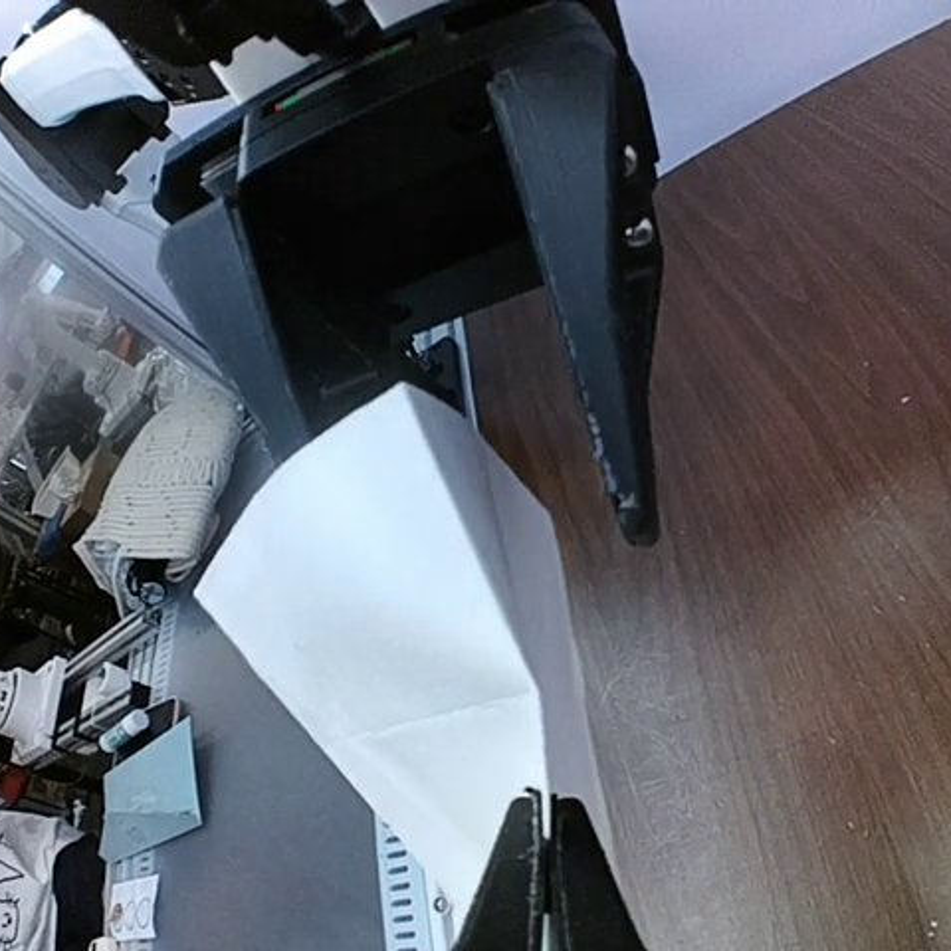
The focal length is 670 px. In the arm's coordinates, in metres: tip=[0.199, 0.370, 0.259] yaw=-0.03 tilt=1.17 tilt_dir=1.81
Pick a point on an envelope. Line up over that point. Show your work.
Envelope: at (387, 583)
Where the gripper would land: (827, 869)
Offset right in the image ≈ -0.009 m
Offset up in the image ≈ 0.034 m
Image right, in the arm's axes = (cos(yaw), sin(yaw)) = (cos(-0.03), sin(-0.03)) = (1.000, -0.030)
Image up, in the arm's axes = (-sin(yaw), cos(yaw)) = (0.030, 1.000)
Move = offset right × image right + offset up × image up = -0.009 × (1.000, -0.030) + 0.034 × (0.030, 1.000) = (-0.008, 0.034) m
New position = tip + move = (0.199, 0.370) + (-0.008, 0.034) = (0.191, 0.404) m
Distance to move = √((-0.008)² + 0.034²) = 0.035 m
Already lined up (within 0.02 m)? 0.035 ≥ 0.02, so no
